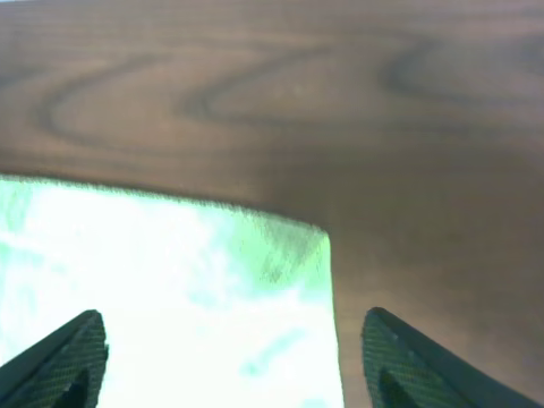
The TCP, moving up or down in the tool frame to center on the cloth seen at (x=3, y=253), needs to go 53 mm down.
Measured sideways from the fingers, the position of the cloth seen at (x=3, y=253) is 141 mm left.
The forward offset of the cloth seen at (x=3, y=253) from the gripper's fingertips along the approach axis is 122 mm.
